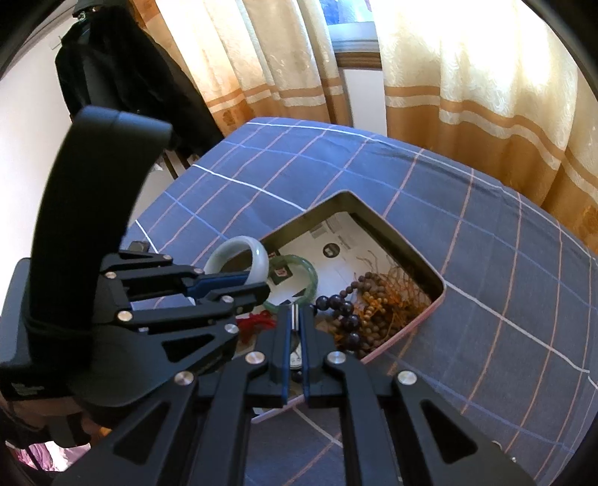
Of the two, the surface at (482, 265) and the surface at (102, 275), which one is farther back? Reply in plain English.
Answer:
Comparing how far the surface at (482, 265) and the surface at (102, 275) are from the camera, the farther is the surface at (482, 265).
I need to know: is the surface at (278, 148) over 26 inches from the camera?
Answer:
No
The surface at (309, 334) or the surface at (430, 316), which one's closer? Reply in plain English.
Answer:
In the depth comparison of the surface at (430, 316) and the surface at (309, 334), the closer one is the surface at (309, 334).
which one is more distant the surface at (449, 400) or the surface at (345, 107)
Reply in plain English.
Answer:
Checking the surface at (449, 400) against the surface at (345, 107), the farther from the camera turns out to be the surface at (345, 107).
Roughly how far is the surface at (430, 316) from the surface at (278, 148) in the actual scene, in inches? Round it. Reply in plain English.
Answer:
The distance separating the surface at (430, 316) and the surface at (278, 148) is roughly 14 inches.
